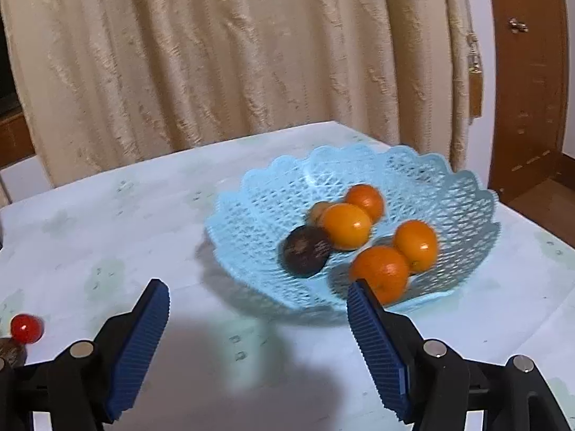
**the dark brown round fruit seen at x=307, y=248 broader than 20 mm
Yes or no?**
Yes

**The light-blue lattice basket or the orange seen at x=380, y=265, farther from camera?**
Looks like the light-blue lattice basket.

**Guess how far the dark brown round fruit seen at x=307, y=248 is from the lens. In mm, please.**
Estimated at 234 mm.

